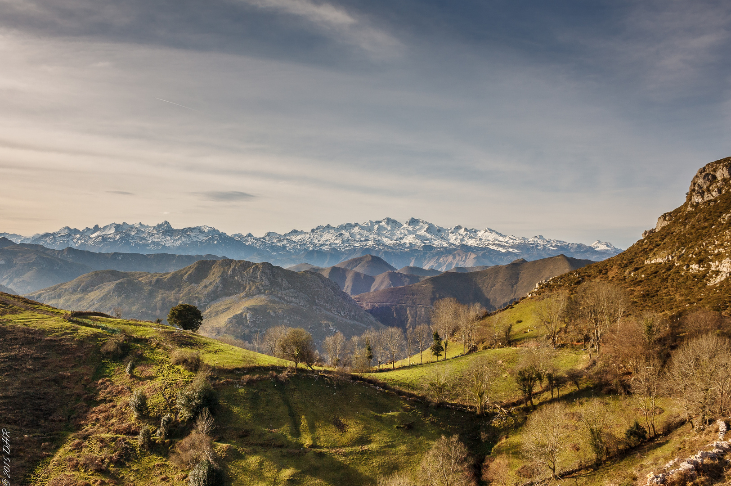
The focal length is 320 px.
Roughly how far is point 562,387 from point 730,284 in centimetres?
5480

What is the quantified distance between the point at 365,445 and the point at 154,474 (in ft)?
117

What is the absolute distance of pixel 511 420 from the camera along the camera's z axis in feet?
213

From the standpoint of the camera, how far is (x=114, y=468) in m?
52.5

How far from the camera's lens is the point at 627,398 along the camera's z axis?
5622 centimetres

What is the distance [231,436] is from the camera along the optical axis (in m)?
59.6

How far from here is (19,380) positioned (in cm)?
6275

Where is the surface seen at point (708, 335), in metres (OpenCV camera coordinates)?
(58.01, 15.55, 53.72)

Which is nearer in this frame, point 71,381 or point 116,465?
point 116,465

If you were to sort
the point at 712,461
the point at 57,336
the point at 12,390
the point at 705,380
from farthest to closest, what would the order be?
the point at 57,336 → the point at 12,390 → the point at 705,380 → the point at 712,461

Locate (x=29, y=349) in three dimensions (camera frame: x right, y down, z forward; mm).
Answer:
(-74500, 23718, 70562)

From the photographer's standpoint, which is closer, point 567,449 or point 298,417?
point 567,449

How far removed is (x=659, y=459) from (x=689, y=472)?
25.4ft

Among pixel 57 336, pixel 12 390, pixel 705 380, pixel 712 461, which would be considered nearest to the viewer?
pixel 712 461

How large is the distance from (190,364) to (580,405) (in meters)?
82.4

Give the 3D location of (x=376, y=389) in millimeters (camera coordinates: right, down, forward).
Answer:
(2755, 35765, 77875)

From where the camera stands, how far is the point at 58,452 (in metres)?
52.8

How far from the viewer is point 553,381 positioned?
223 feet

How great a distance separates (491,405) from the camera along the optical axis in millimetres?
69250

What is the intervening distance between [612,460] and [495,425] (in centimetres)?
2241

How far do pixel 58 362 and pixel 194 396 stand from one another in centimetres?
3595

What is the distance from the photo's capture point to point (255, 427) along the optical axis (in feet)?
204
